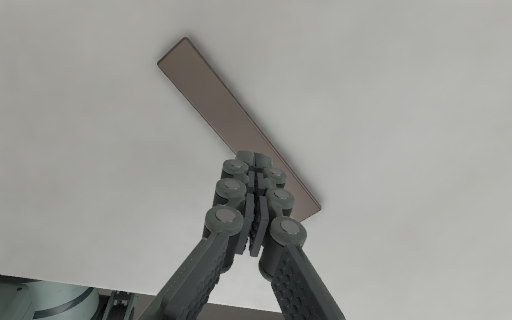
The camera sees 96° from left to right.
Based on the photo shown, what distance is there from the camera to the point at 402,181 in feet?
0.842

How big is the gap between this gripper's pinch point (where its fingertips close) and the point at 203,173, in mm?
113

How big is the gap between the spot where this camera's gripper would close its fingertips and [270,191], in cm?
3.7

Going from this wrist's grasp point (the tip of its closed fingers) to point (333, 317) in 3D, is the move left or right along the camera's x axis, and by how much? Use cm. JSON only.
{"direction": "right", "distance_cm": 2.4}

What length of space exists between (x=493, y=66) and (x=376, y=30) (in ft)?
0.381

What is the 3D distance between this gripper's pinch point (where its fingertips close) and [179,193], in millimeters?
140

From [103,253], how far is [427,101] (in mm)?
404

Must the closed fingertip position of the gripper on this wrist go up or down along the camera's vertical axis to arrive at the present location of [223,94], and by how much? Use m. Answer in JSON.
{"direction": "up", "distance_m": 0.070}

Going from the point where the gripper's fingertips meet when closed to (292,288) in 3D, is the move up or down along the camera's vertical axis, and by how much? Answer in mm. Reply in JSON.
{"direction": "down", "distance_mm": 32}

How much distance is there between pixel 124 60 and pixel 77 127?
0.278 ft

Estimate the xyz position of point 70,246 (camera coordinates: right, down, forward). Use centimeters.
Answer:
(-23.0, 10.7, 28.7)

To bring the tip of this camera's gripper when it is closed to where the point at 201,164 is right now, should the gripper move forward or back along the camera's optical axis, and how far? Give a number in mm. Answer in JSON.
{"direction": "forward", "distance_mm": 95}

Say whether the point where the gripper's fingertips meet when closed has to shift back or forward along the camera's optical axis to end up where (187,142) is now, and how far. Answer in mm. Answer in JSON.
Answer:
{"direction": "forward", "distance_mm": 85}

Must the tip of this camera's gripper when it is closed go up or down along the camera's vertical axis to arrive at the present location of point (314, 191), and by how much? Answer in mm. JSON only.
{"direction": "down", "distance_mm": 24}

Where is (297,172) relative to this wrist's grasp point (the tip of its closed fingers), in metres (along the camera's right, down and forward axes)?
(0.048, 0.002, 0.101)

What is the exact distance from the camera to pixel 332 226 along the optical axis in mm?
281

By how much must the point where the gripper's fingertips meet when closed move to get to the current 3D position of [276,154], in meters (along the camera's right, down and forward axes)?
(0.023, -0.017, 0.083)

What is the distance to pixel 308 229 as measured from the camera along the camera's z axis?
28.2cm

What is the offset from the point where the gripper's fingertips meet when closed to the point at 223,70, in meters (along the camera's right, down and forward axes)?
(-0.026, -0.091, 0.058)

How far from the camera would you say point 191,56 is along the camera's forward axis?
0.640 feet
